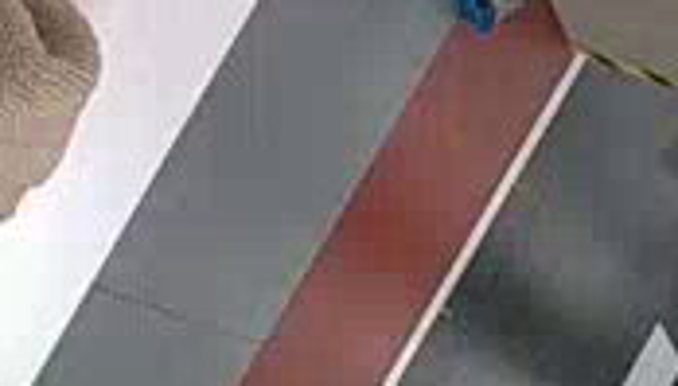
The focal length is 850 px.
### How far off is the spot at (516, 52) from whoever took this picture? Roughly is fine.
267 cm

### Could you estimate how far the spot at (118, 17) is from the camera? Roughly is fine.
38 cm

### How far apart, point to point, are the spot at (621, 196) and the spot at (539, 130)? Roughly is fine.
139 cm

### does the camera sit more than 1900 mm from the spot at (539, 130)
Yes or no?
Yes

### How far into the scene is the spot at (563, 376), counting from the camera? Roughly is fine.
483 cm

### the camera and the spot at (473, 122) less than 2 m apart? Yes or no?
No

